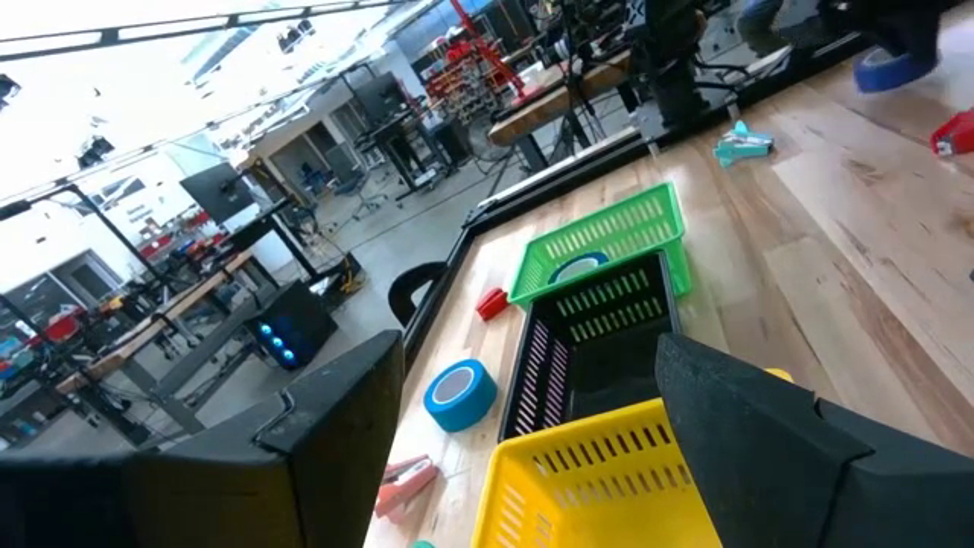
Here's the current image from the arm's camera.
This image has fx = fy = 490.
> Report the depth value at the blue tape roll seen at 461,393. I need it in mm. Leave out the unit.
408
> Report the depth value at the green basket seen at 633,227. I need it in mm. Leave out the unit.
468
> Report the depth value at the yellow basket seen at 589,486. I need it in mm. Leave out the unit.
270
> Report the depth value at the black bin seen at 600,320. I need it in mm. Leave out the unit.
398
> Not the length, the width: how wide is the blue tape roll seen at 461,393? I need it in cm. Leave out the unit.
5.6
